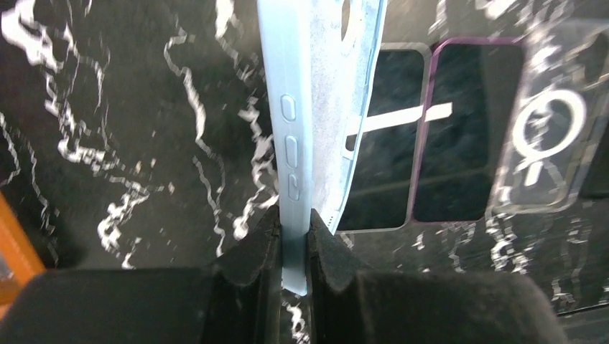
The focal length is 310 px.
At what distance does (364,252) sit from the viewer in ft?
0.915

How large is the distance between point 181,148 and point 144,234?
82 mm

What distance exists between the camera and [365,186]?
253 mm

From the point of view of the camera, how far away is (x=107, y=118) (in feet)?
0.717

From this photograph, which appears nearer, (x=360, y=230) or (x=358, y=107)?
(x=358, y=107)

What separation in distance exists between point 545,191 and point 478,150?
0.279 ft

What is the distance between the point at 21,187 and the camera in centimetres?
23.1

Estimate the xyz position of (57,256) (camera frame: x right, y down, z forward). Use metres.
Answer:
(-0.200, 0.067, 0.254)

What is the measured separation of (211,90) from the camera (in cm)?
21.8

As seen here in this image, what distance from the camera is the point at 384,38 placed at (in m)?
0.215

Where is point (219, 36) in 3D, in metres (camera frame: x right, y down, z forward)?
(-0.053, -0.092, 0.206)

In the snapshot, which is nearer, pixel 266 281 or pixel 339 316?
pixel 339 316

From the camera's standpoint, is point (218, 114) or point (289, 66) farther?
point (218, 114)

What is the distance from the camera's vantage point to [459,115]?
23.4cm

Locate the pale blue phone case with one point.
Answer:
(316, 107)

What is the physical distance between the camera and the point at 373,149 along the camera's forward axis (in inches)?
9.54

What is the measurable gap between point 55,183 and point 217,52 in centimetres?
15.8
